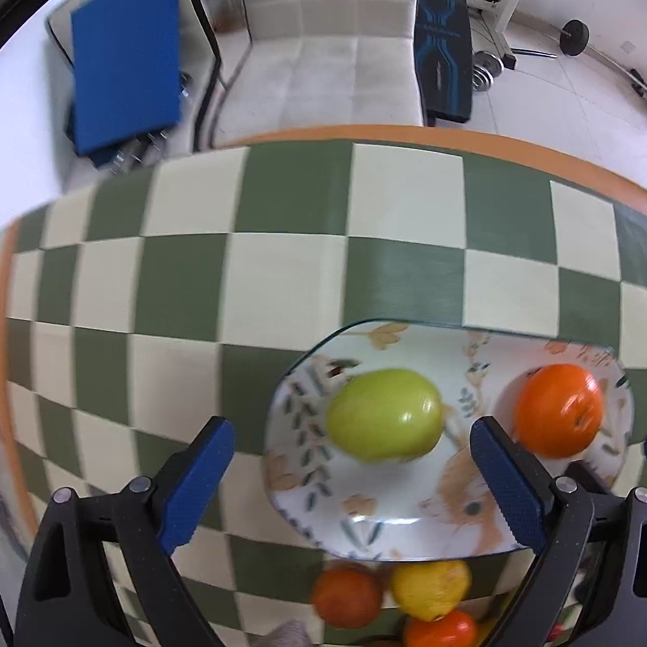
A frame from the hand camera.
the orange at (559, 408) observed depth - 14.6 cm
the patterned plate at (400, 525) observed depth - 18.3 cm
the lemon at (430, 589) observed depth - 14.8 cm
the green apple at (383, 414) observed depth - 14.0 cm
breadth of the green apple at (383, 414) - 6.0 cm
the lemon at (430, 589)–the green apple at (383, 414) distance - 13.7 cm
